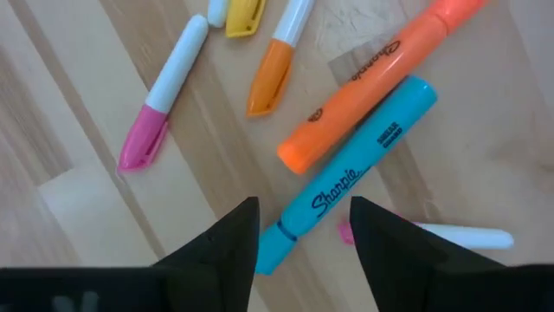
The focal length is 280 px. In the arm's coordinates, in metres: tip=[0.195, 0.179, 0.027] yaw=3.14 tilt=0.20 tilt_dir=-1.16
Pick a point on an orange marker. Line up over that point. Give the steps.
Orange marker: at (335, 118)
Where the gripper would land: (304, 184)
Error right in the picture ≈ 0.014 m
Error up in the picture ≈ 0.032 m
Picture right, in the arm's axes = (cos(yaw), sin(yaw)) = (cos(3.14), sin(3.14)) = (-1.000, 0.002)
Picture up, in the arm's axes = (-sin(yaw), cos(yaw)) = (-0.002, -1.000)
Move = error right × picture right + error up × picture up = 0.014 × (-1.000, 0.002) + 0.032 × (-0.002, -1.000) = (-0.014, -0.032) m
Goal = tip + move = (0.195, 0.179) + (-0.014, -0.032) = (0.181, 0.147) m
Distance to move = √((-0.014)² + (-0.032)²) = 0.035 m
Lined up before moving (within 0.02 m)? 0.035 ≥ 0.02, so no
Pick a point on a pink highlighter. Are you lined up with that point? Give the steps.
Pink highlighter: at (149, 129)
Where the gripper would land: (304, 184)
Error right in the picture ≈ -0.078 m
Error up in the picture ≈ 0.026 m
Picture right, in the arm's axes = (cos(yaw), sin(yaw)) = (cos(3.14), sin(3.14)) = (-1.000, 0.002)
Picture up, in the arm's axes = (-sin(yaw), cos(yaw)) = (-0.002, -1.000)
Move = error right × picture right + error up × picture up = -0.078 × (-1.000, 0.002) + 0.026 × (-0.002, -1.000) = (0.078, -0.026) m
Goal = tip + move = (0.195, 0.179) + (0.078, -0.026) = (0.273, 0.153) m
Distance to move = √(0.078² + (-0.026)²) = 0.082 m
Lined up (within 0.02 m)? 0.082 ≥ 0.02, so no
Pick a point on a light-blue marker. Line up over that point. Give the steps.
Light-blue marker: at (409, 102)
Where the gripper would land: (304, 184)
Error right in the picture ≈ 0.046 m
Error up in the picture ≈ 0.039 m
Picture right, in the arm's axes = (cos(yaw), sin(yaw)) = (cos(3.14), sin(3.14)) = (-1.000, 0.002)
Picture up, in the arm's axes = (-sin(yaw), cos(yaw)) = (-0.002, -1.000)
Move = error right × picture right + error up × picture up = 0.046 × (-1.000, 0.002) + 0.039 × (-0.002, -1.000) = (-0.046, -0.039) m
Goal = tip + move = (0.195, 0.179) + (-0.046, -0.039) = (0.149, 0.140) m
Distance to move = √((-0.046)² + (-0.039)²) = 0.060 m
Lined up before moving (within 0.02 m)? 0.060 ≥ 0.02, so no
